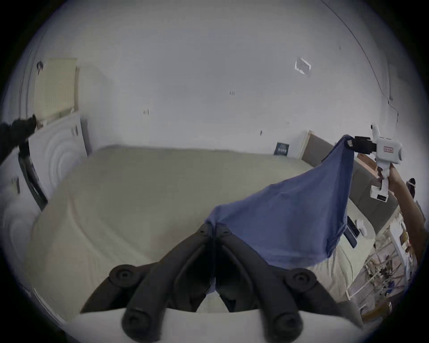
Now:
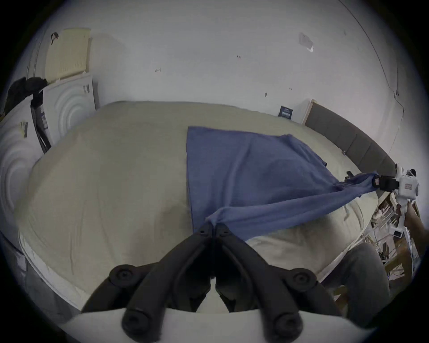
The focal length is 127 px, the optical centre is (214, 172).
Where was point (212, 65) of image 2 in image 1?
[203, 107]
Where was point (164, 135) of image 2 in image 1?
[150, 224]
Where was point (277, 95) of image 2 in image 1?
[272, 131]
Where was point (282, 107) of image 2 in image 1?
[278, 143]
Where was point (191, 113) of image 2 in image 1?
[179, 175]
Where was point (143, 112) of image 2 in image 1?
[130, 174]
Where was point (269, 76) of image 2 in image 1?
[264, 112]
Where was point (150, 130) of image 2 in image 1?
[137, 214]
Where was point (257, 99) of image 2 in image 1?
[252, 139]
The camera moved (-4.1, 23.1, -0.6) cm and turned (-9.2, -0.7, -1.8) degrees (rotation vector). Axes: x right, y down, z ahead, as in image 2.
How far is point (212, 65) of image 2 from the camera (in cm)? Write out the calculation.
Match in image 1: (203, 107)
Lens distortion: too large to triangulate
Estimated depth ≈ 78.5 cm
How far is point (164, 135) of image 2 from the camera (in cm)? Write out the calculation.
Match in image 1: (150, 224)
Lens distortion: too large to triangulate
Estimated depth ≈ 39.7 cm
